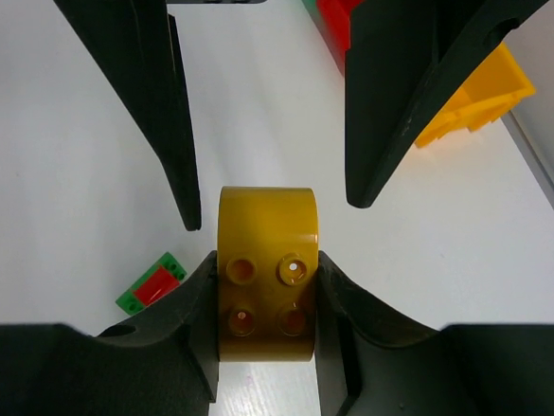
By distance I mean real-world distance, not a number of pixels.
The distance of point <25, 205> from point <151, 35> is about 0.37 m.
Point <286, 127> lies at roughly 0.45 m from the camera.
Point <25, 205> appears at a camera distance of 0.36 m.
